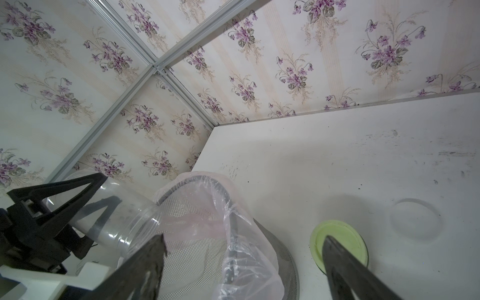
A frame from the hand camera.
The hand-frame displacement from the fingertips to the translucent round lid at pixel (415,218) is 12.7 inches to the right, 6.4 inches down and 6.6 inches forward.
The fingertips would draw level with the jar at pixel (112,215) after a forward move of 3.9 inches.
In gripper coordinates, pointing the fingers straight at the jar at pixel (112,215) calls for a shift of 6.9 inches to the left and 3.4 inches down.
